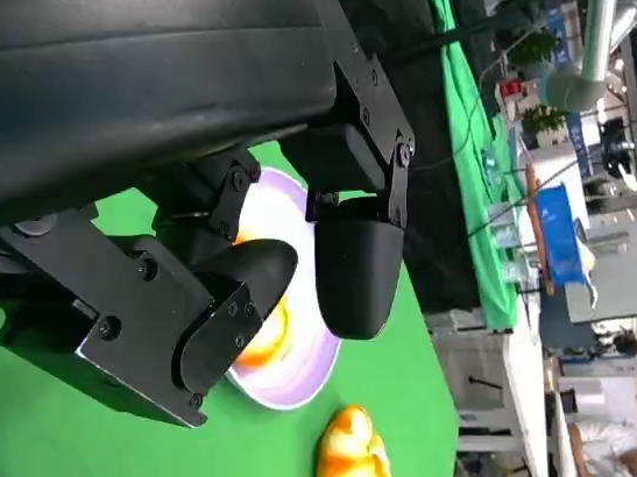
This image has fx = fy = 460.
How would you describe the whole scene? Black mechanical gripper fingers fill much of the left side, above a bright green surface with a pale dish and some golden-orange, bread-like items. To the right, the tilted view shows another green-covered table, plants, a blue object and a busy, blurry room.
If you measured from the camera, would point (575,341) or point (313,312) be closer? point (313,312)
Is the point @ (353,468) more than 200 millimeters from where the picture was taken? Reply YES or NO. YES
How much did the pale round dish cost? The photo doesn't show what the dish cost, so I can't tell.
depth from camera for point (417,187)
Report lengths in millimeters. 1002 millimeters
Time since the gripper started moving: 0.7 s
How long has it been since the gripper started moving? It has been 0.7 s.
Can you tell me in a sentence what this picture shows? A black robotic gripper hovers over a pale round dish holding orange-and-cream items on a green surface, with a cluttered room behind.
Determine whether point (11,448) or the plate @ (304,363) is closer to the camera. point (11,448)
